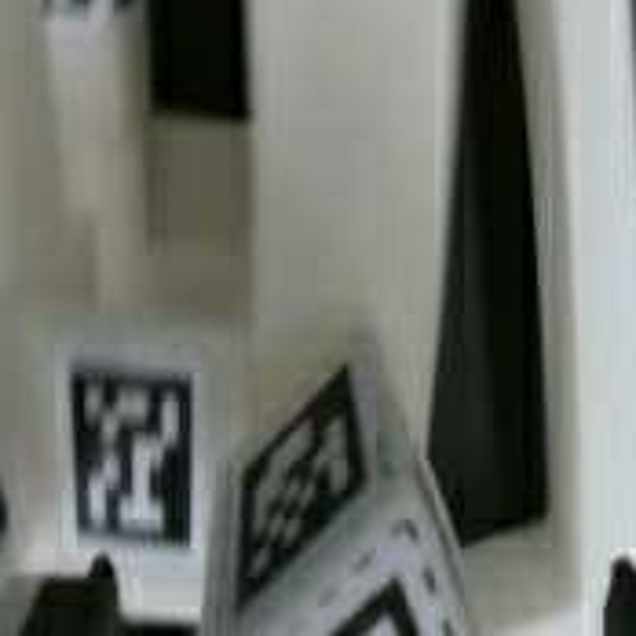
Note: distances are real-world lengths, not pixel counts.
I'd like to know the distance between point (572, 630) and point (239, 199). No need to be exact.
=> Around 5 in, point to point.
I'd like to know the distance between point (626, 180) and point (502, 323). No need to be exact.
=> Around 2 in, point to point.
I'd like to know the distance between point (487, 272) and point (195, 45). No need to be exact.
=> Around 4 in, point to point.
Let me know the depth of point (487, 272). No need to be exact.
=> About 8 in.
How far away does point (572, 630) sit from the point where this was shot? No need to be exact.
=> About 8 in.
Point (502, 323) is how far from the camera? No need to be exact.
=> Approximately 8 in.
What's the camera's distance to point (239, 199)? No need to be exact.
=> It's roughly 8 in from the lens.
